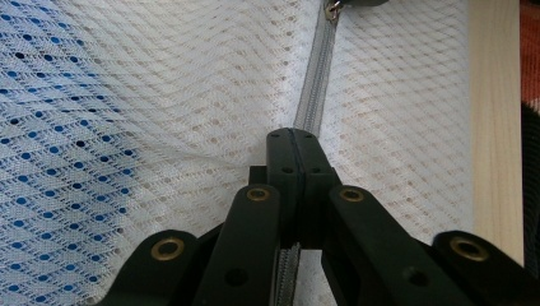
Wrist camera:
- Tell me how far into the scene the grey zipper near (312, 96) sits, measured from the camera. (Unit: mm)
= 115
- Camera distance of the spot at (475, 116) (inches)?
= 5.2
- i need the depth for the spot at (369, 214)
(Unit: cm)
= 6.4
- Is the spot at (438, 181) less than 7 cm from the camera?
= no
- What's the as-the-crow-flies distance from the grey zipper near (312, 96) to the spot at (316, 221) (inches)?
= 2.2
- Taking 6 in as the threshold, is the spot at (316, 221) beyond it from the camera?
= no
